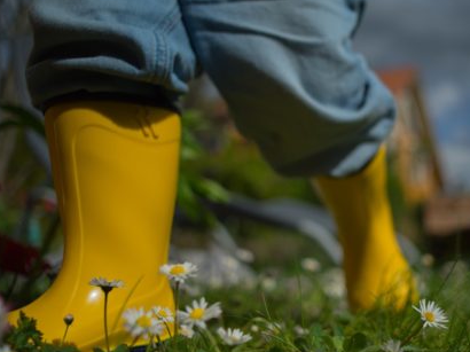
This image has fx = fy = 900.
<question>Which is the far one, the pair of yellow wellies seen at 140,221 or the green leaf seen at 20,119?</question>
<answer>Probably the green leaf.</answer>
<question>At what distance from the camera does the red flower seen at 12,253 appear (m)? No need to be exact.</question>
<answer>I'd say 0.89 m.</answer>
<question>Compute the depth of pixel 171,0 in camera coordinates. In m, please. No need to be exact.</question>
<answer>Estimated at 0.84 m.</answer>
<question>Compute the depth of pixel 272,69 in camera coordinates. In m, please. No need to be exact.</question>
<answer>Looks like 0.88 m.</answer>
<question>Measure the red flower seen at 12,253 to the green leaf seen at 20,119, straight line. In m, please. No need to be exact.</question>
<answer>Approximately 0.25 m.</answer>
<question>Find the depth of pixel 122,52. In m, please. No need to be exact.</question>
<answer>Somewhere near 0.80 m.</answer>
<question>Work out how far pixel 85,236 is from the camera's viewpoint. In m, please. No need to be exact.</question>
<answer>About 0.79 m.</answer>
